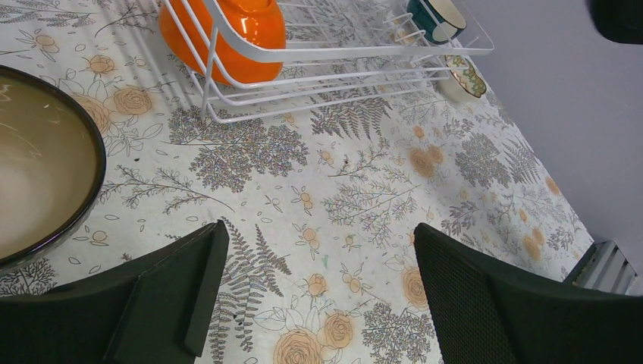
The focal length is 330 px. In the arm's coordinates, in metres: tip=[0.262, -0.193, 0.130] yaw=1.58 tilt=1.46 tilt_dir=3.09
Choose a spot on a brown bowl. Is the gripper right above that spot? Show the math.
Brown bowl: pixel (37, 166)
Spot straight below the gripper: (236, 289)
Offset right in the picture ≈ -0.136 m
Offset up in the picture ≈ 0.048 m
Picture right, in the arm's axes = (cos(yaw), sin(yaw)) = (cos(1.58), sin(1.58)) = (-0.009, 1.000)
Picture up, in the arm's axes = (-sin(yaw), cos(yaw)) = (-1.000, -0.009)
Move = offset right × picture right + offset up × picture up = -0.136 × (-0.009, 1.000) + 0.048 × (-1.000, -0.009) = (-0.047, -0.136) m
Goal = tip + move = (0.262, -0.193) + (-0.047, -0.136) = (0.215, -0.329) m
Distance to move = √((-0.047)² + (-0.136)²) = 0.144 m
Lined up (within 0.02 m)? 0.144 ≥ 0.02, so no
